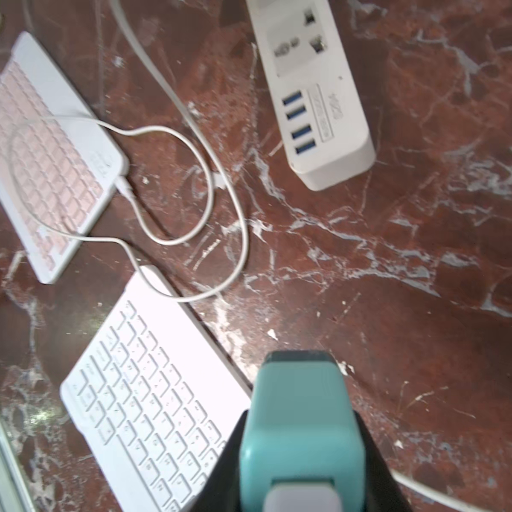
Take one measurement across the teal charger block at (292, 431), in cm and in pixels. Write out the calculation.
Physical size ≈ 2.5 cm
Edges: (244, 431), (359, 431)
Size in pixels = 359 - 244 = 115 px
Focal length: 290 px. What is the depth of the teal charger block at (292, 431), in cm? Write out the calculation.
Distance = focal length × physical size / size in pixels = 290 × 2.5 / 115 = 6.3 cm
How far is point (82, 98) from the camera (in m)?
0.294
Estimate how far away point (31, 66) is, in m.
0.324
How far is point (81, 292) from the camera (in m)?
0.274
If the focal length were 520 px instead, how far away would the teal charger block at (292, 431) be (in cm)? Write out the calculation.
Distance = focal length × physical size / size in pixels = 520 × 2.5 / 115 = 11.3 cm
